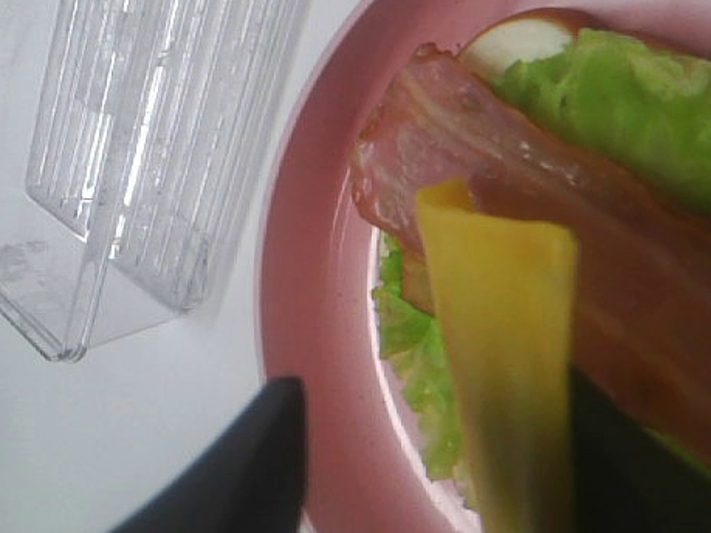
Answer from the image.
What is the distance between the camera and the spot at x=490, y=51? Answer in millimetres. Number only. 182
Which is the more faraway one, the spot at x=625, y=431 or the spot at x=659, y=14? spot at x=659, y=14
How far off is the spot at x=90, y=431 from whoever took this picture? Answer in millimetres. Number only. 346
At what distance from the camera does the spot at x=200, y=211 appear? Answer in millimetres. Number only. 286
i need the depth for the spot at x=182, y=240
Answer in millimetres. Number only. 294
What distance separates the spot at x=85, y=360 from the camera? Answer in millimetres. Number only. 343
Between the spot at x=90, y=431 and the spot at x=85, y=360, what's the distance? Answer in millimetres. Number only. 31
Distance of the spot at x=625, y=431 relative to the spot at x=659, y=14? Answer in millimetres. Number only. 116
